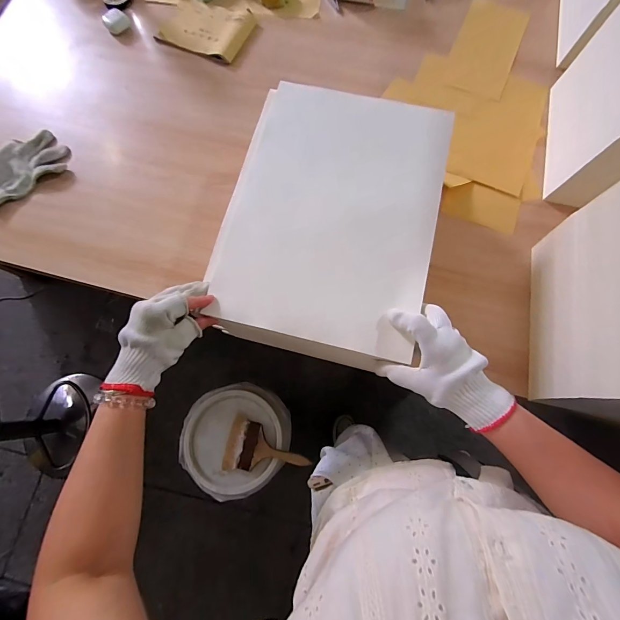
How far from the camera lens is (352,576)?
215mm

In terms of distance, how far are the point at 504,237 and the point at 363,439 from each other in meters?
0.44

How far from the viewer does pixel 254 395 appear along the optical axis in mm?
868

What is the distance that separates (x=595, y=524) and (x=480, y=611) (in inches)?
7.75

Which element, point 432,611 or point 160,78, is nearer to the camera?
point 432,611

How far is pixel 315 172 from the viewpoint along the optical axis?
1.506 feet

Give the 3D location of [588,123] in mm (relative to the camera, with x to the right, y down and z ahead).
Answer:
(539, -361, 635)

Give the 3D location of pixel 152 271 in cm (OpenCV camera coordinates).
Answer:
(-27.9, -6.9, 58.3)

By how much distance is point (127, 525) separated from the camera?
12.78 inches

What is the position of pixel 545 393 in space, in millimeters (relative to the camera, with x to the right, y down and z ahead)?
(335, 119, 466)

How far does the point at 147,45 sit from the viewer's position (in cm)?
72.8

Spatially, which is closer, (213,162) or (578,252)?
(578,252)

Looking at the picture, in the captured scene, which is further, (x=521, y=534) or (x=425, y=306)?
(x=425, y=306)

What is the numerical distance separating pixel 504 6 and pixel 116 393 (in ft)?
3.55

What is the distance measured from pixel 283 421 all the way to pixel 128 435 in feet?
1.79

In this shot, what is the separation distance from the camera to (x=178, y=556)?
1139mm

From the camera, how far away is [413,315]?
14.43 inches

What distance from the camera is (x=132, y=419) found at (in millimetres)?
351

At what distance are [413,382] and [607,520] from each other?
197 mm

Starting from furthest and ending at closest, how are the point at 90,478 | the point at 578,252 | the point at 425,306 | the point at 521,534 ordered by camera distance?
the point at 578,252, the point at 425,306, the point at 90,478, the point at 521,534

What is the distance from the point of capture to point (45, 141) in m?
0.66

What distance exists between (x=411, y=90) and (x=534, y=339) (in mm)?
552

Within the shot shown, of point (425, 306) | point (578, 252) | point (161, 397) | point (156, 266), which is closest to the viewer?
point (425, 306)
